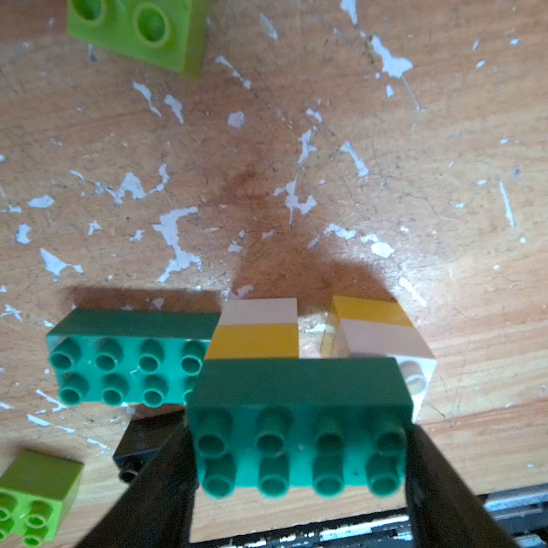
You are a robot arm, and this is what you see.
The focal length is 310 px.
gripper to the long dark green body brick at [125, 356]: go left or go right?
=> left
left or right to line up w/ the lime brick at [37, 487]?
=> left
Estimate how much forward motion is left before the fingertips draw level with the long dark green body brick at [125, 356].
=> 3 centimetres
How far off is the lime brick at [37, 487] from whoever took this picture?
=> 15 centimetres
